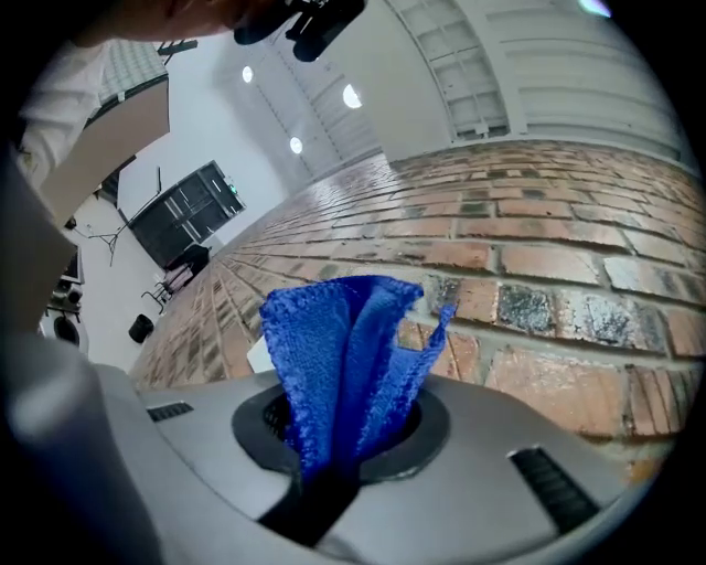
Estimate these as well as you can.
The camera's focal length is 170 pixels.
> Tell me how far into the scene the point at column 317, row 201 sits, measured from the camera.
90.8 centimeters
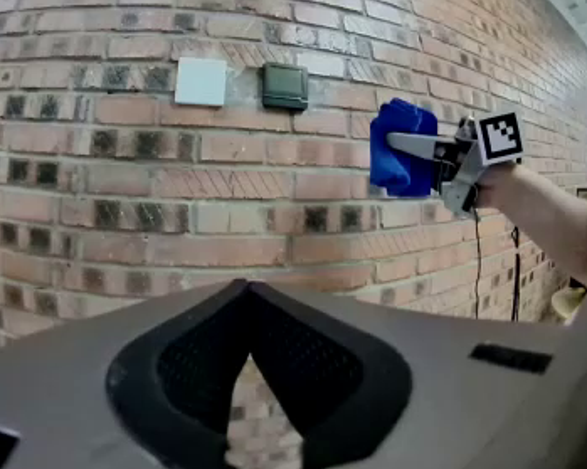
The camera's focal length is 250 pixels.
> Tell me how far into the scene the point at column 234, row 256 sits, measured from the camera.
45.3 centimeters
